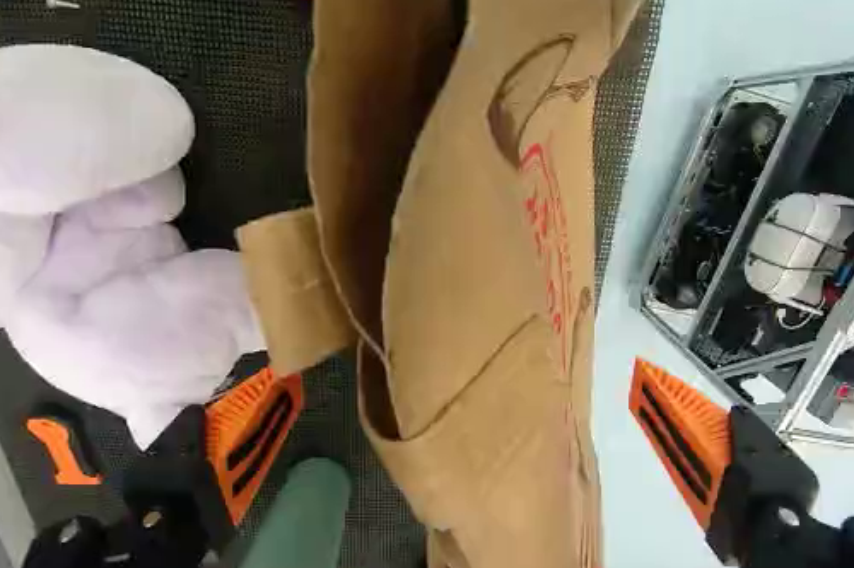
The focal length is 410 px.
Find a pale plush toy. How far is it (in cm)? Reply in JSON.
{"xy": [46, 147], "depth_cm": 19.5}
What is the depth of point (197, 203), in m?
0.347
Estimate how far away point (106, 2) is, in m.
0.296
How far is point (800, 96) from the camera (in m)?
0.662
